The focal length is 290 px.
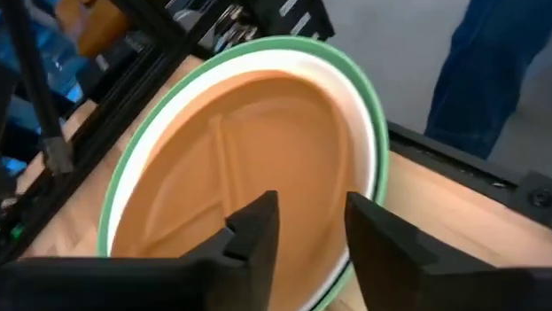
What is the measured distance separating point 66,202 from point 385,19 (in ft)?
4.101

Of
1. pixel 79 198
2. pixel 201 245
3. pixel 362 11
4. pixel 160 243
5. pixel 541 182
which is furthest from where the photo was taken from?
pixel 362 11

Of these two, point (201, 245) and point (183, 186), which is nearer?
point (201, 245)

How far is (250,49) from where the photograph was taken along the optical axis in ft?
0.840

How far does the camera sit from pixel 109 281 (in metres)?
0.035

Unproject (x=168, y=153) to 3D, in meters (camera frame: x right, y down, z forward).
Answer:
(-0.104, -0.002, 0.279)

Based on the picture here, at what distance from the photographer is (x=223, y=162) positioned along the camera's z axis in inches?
9.73

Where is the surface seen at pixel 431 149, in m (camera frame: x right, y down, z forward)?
(0.100, -0.004, 0.183)

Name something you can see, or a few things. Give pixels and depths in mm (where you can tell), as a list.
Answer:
- white plate [363,146]
- brown plate [248,172]: 239 mm

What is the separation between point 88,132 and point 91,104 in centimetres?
6.8

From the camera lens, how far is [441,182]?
173 millimetres

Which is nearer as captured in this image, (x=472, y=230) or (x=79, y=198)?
(x=472, y=230)

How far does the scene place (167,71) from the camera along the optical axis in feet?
1.249

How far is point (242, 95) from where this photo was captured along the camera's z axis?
0.258 m

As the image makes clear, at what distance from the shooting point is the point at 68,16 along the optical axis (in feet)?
2.968

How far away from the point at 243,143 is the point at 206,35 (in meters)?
0.212

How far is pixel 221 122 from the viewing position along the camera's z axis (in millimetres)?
266

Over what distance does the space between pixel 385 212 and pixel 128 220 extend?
0.241 m
